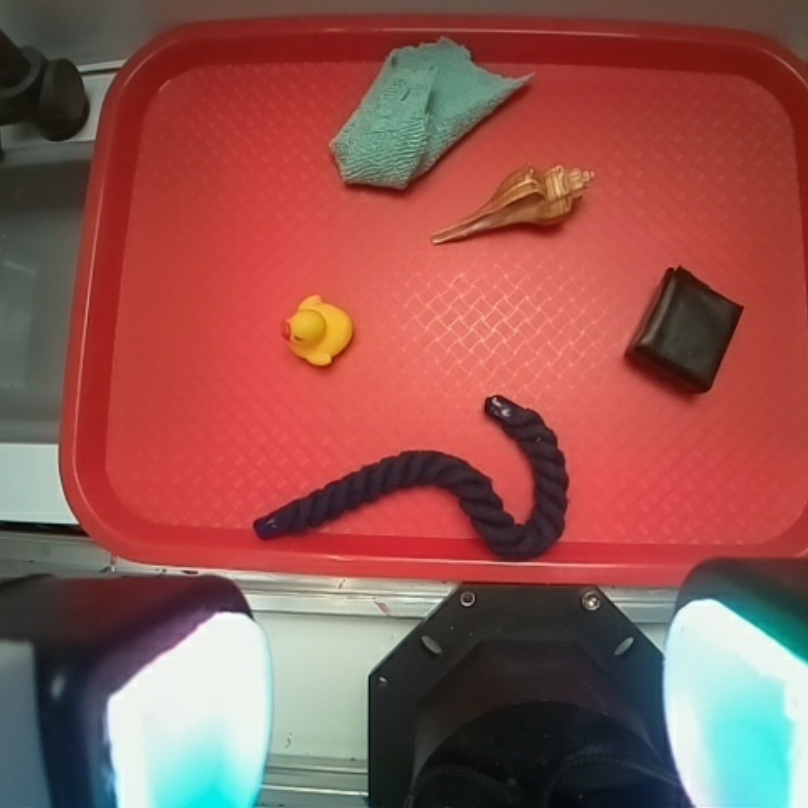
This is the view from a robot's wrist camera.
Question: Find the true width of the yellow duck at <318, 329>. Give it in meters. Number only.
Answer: 0.029

